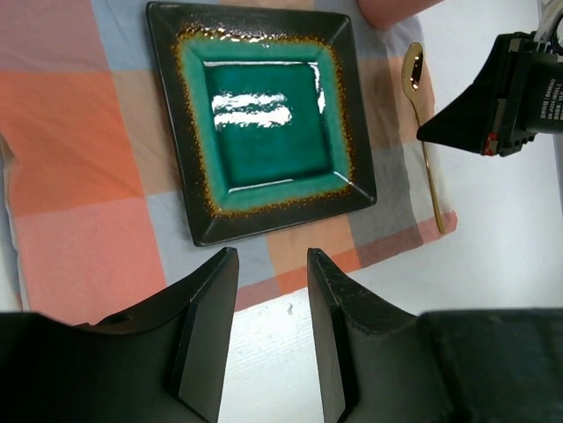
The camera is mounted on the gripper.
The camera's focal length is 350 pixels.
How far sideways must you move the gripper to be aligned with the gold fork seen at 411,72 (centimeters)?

Right: 15.7 cm.

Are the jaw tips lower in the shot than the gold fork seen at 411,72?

Yes.

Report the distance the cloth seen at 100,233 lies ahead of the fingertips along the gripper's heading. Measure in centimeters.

Approximately 8.1 cm.

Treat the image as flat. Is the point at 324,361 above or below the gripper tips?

Below.

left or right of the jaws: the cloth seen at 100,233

Left.

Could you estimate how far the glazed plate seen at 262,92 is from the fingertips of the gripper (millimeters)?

Approximately 232 mm.

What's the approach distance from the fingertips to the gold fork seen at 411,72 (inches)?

Approximately 11.9 in.

